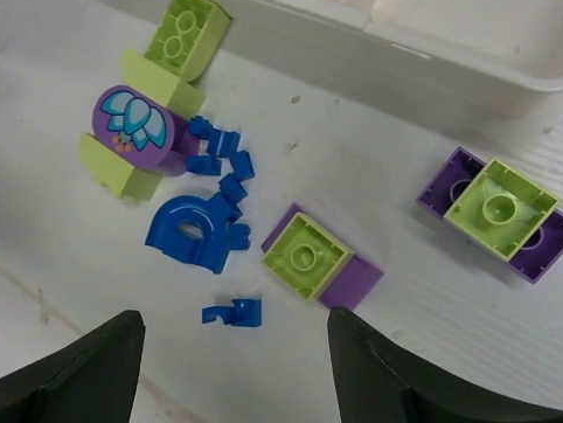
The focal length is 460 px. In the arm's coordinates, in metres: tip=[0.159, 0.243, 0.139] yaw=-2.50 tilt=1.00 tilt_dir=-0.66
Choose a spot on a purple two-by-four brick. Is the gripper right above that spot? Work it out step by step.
Purple two-by-four brick: at (561, 230)
Going straight down, the gripper lands at: (317, 307)
Gap right in the picture ≈ 0.111 m
Gap up in the picture ≈ 0.033 m
Picture right, in the arm's axes = (cos(yaw), sin(yaw)) = (cos(-2.50), sin(-2.50)) = (-0.801, -0.598)
Picture up, in the arm's axes = (-sin(yaw), cos(yaw)) = (0.598, -0.801)
Move = gap right · picture right + gap up · picture up = 0.111 · (-0.801, -0.598) + 0.033 · (0.598, -0.801) = (-0.069, -0.093) m
New position = tip + move = (0.159, 0.243) + (-0.069, -0.093) = (0.090, 0.150) m
Length of the move = √((-0.069)² + (-0.093)²) = 0.116 m
Lined up (within 0.02 m)? 0.116 ≥ 0.02, so no
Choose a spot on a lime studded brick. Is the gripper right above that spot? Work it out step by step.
Lime studded brick: at (501, 208)
Going straight down, the gripper lands at: (317, 307)
Gap right in the picture ≈ 0.086 m
Gap up in the picture ≈ 0.042 m
Picture right, in the arm's axes = (cos(yaw), sin(yaw)) = (cos(-2.50), sin(-2.50)) = (-0.801, -0.598)
Picture up, in the arm's axes = (-sin(yaw), cos(yaw)) = (0.598, -0.801)
Move = gap right · picture right + gap up · picture up = 0.086 · (-0.801, -0.598) + 0.042 · (0.598, -0.801) = (-0.044, -0.085) m
New position = tip + move = (0.159, 0.243) + (-0.044, -0.085) = (0.115, 0.158) m
Length of the move = √((-0.044)² + (-0.085)²) = 0.096 m
Lined up (within 0.02 m)? 0.096 ≥ 0.02, so no
